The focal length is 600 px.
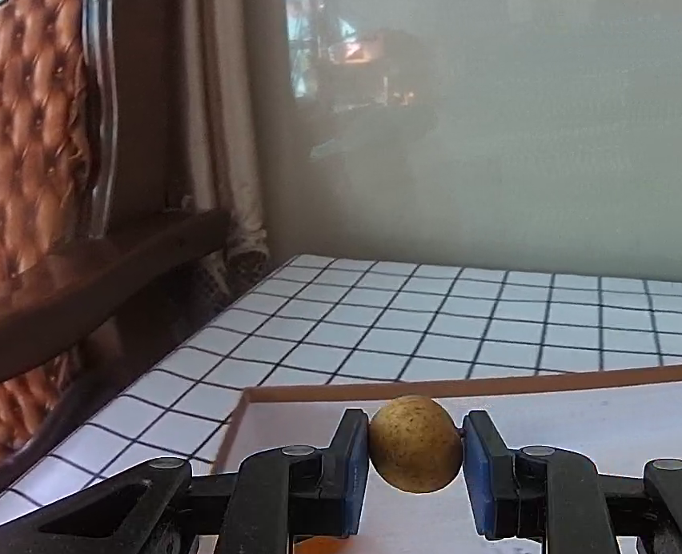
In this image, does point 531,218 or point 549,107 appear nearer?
point 549,107

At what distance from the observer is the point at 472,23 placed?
0.56m

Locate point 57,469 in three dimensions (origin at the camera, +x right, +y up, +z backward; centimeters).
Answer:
(-18.3, -12.0, -33.6)

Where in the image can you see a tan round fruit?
(415,443)

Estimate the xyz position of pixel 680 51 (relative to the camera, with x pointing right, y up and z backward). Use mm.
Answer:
(328, 225, -489)

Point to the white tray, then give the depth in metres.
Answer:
(586, 416), 0.315 metres

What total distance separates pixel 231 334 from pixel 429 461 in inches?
15.47

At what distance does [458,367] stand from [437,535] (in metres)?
0.17

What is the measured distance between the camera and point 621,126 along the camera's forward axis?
539mm

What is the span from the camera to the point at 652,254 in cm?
56.5

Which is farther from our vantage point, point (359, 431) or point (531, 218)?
point (531, 218)

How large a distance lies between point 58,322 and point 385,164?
384mm

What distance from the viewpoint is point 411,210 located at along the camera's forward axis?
0.66 m

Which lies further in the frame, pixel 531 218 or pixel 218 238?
pixel 218 238

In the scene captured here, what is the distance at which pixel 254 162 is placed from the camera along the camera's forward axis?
0.69 meters

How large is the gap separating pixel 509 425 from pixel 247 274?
1.499 feet

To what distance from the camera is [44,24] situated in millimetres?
555

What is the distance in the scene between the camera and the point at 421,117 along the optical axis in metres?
0.62

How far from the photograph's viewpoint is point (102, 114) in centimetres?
55.6
